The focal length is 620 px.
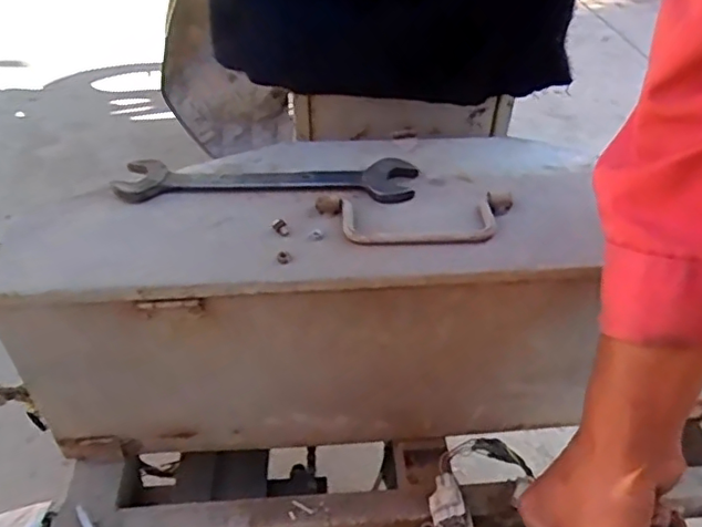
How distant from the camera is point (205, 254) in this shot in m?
0.408

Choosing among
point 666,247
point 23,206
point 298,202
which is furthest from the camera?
point 23,206

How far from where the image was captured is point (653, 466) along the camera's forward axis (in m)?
0.339

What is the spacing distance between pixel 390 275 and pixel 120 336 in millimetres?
179

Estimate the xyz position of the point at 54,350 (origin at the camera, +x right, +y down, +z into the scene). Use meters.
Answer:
(-0.191, 0.056, 0.408)

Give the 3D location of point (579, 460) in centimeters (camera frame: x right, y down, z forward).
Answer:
(13.0, 11.1, 35.2)

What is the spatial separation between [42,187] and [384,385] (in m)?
0.854

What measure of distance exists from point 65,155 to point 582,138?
3.659ft

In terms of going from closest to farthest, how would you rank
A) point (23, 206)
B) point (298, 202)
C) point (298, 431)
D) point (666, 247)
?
point (666, 247)
point (298, 202)
point (298, 431)
point (23, 206)

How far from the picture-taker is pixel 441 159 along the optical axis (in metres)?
0.485

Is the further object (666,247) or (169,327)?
(169,327)

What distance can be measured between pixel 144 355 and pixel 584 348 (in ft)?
1.019

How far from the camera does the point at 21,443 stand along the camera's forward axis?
2.552 feet

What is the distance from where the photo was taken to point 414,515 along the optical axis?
473mm

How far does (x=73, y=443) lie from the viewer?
477 millimetres

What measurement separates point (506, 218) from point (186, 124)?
68.1 centimetres

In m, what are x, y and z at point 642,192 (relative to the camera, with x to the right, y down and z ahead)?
(0.150, -0.037, 0.312)

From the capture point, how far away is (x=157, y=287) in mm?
382

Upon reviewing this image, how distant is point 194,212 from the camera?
0.435 meters

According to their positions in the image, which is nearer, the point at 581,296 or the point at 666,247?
the point at 666,247

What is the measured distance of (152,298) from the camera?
0.385 m

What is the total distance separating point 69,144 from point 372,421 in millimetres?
886

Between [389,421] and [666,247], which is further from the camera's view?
[389,421]
